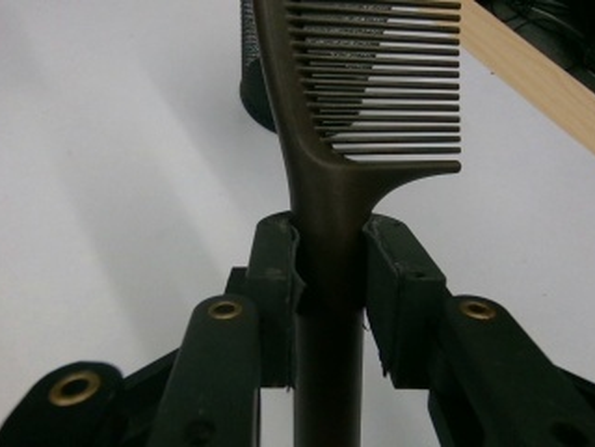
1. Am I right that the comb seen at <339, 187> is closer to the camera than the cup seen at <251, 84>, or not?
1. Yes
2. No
1
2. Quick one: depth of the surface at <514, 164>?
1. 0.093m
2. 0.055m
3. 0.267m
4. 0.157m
3
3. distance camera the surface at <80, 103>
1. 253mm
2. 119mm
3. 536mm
1
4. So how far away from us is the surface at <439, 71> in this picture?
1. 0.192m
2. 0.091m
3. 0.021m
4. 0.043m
2
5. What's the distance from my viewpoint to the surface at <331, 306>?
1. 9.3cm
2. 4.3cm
1
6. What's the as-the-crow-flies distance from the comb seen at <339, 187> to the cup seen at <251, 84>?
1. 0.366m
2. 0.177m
2
